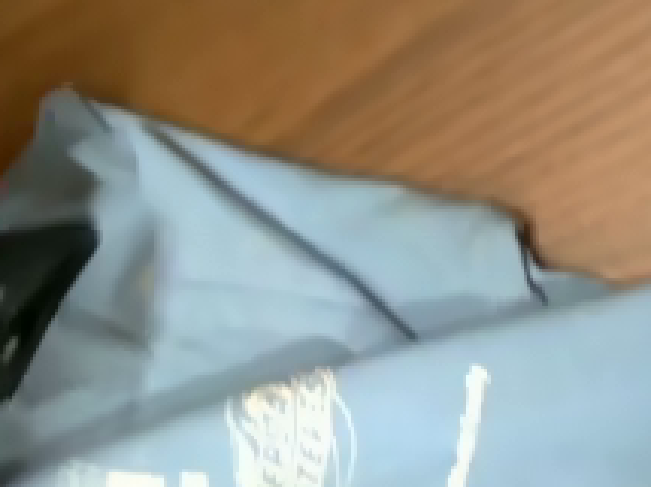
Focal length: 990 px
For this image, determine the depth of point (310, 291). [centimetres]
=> 42.9 centimeters
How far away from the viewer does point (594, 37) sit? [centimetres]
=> 36.9 centimeters
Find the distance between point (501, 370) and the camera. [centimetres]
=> 39.1 centimeters
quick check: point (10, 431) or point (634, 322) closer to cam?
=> point (634, 322)
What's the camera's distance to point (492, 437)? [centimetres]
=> 39.4 centimeters
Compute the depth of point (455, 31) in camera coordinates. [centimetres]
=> 39.5 centimeters
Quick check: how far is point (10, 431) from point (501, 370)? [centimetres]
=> 25.6 centimeters
